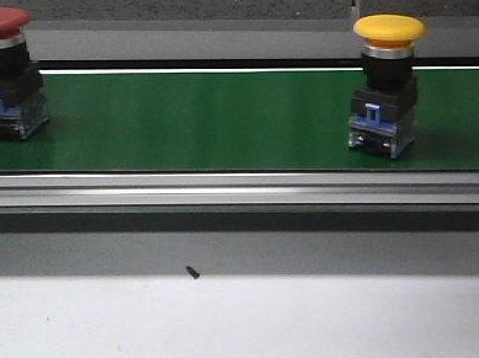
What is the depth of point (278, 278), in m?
0.358
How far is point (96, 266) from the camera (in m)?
0.370
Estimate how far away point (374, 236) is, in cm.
39.2
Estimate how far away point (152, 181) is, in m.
0.347
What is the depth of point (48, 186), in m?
0.349
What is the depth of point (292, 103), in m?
0.420
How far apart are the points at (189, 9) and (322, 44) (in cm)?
15.3
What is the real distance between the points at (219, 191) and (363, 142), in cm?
8.8
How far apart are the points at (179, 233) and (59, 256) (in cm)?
7.6
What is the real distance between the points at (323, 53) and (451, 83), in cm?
26.1
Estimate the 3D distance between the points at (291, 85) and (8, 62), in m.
0.193
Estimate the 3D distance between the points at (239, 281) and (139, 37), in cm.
40.1
